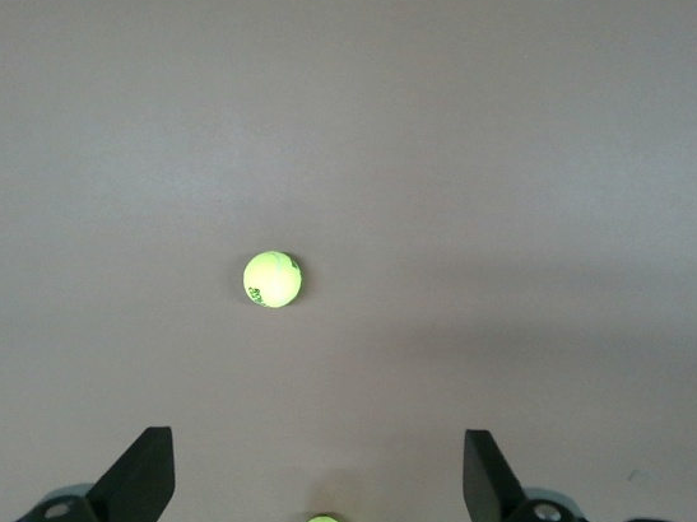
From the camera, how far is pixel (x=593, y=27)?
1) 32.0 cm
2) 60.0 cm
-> 2
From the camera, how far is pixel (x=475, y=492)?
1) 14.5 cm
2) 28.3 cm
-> 1
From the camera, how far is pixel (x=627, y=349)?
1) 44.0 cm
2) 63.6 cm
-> 2
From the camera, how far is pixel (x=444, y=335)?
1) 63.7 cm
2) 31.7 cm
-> 1
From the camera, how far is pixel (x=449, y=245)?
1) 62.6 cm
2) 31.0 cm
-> 1
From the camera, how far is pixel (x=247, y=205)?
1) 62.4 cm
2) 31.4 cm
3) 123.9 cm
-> 1
